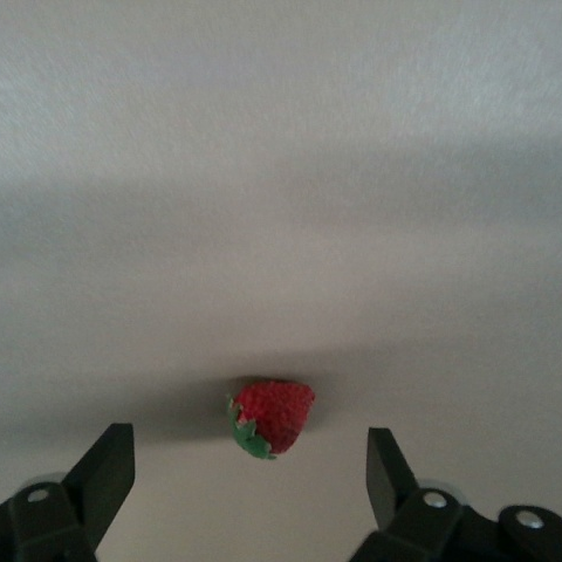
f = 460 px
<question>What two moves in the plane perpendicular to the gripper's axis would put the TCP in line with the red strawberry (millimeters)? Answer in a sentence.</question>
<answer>For the TCP to aim directly at the red strawberry, the required in-plane correction is 6 millimeters to the right and 11 millimeters up.</answer>
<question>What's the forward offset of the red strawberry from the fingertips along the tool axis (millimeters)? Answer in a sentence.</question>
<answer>Along the tool axis, the red strawberry sits beyond the tool tip by 13 millimeters.</answer>
